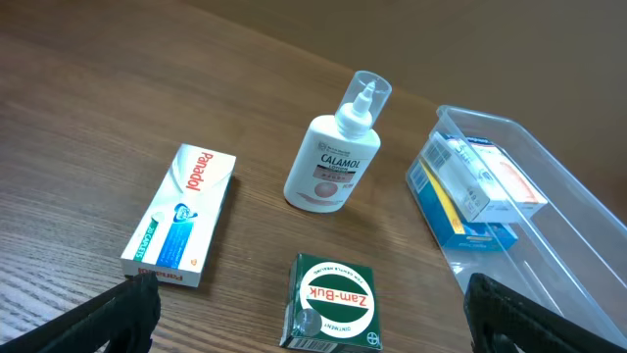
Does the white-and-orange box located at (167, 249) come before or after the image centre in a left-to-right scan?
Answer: before
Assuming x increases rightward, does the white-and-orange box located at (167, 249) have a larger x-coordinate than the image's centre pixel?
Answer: no
